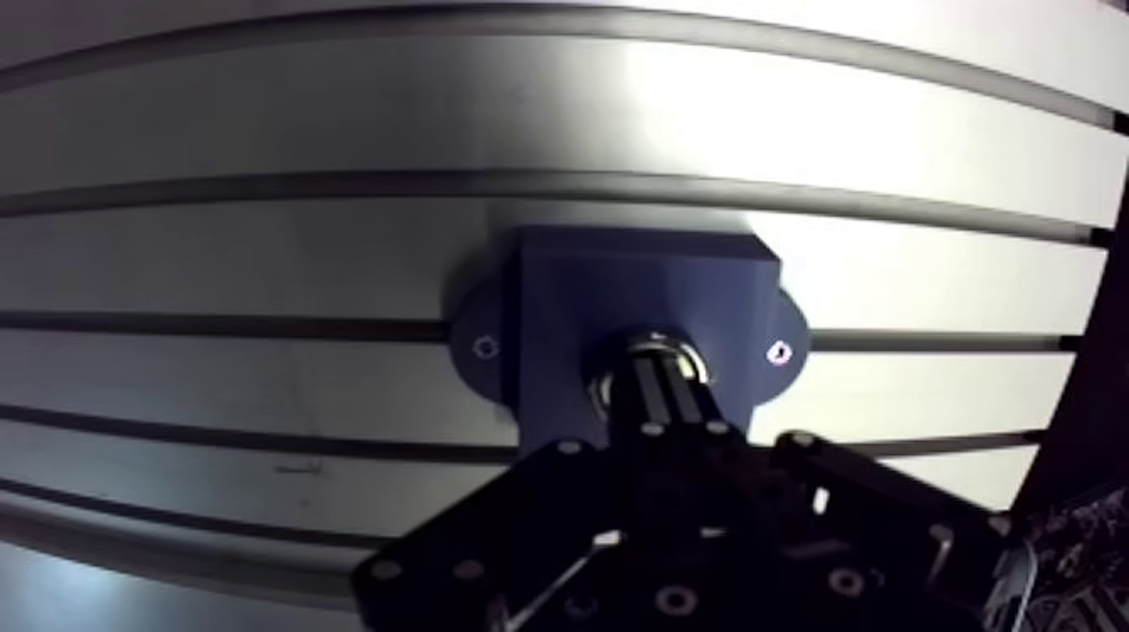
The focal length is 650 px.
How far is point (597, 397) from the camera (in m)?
0.188
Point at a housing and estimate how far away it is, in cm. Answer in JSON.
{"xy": [639, 278], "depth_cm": 17.8}
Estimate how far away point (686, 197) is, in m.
0.197
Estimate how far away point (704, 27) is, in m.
0.175
